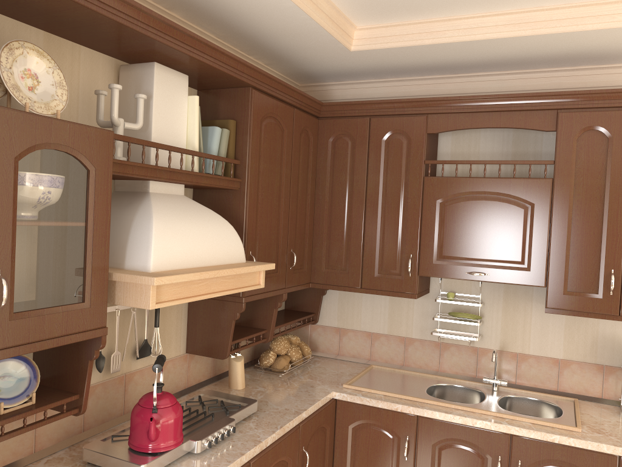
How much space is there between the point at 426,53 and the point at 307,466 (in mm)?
1974

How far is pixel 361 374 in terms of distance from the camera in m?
2.93

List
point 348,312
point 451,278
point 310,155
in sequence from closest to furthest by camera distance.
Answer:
point 451,278 < point 310,155 < point 348,312

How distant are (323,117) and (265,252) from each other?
912 millimetres

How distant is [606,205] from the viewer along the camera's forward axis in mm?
2412

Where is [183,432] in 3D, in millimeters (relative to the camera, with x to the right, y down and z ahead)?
(-463, 718, 1950)

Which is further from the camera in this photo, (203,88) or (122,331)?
(203,88)

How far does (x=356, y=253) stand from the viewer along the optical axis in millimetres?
2906

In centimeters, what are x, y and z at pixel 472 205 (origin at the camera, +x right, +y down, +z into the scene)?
(80, -14, 265)

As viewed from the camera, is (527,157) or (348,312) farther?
(348,312)

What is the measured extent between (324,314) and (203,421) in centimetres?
137

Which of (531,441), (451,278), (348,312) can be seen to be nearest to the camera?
(531,441)

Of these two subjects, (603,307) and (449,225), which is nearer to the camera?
(603,307)

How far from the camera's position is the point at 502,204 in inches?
102

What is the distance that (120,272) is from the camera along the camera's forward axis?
67.1 inches

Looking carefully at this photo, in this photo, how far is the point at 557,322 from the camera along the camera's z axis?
277cm

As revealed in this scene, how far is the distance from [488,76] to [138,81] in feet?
6.04

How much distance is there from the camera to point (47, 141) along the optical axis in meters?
1.42

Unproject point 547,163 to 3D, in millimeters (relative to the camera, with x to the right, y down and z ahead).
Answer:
(1106, -328, 2518)

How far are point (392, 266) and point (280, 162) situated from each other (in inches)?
31.6

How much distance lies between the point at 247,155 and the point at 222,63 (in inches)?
16.6

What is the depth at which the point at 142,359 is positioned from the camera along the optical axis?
7.38 ft

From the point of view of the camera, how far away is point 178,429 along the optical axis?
1807 millimetres
